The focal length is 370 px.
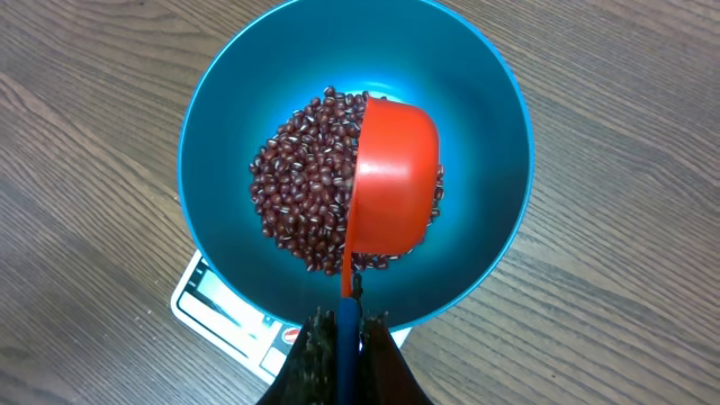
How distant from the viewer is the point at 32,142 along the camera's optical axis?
301 millimetres

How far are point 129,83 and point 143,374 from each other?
0.753 ft

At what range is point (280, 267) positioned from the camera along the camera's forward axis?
0.208 meters

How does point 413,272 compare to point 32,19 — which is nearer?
point 413,272

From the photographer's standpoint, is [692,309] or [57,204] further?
[57,204]

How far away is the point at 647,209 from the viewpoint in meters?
0.251

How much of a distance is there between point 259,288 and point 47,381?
228mm

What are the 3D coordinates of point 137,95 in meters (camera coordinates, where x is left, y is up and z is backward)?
(0.180, 0.087, -0.298)

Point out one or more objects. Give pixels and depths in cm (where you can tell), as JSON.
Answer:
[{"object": "red scoop", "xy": [388, 186]}, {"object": "blue bowl", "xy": [226, 147], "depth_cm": 20.8}, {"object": "white scale", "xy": [208, 304], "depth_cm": 25.3}]

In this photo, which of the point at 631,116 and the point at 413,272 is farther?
the point at 631,116

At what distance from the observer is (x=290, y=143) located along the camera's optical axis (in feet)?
0.735

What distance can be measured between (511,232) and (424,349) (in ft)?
0.433

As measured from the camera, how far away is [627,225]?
9.88 inches

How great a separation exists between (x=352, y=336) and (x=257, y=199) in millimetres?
153

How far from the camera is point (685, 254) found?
24.5 cm

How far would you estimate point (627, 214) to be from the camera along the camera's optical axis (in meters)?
0.252

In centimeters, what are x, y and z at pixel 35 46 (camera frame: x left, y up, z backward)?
(27.8, 13.3, -31.2)

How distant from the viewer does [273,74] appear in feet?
0.700
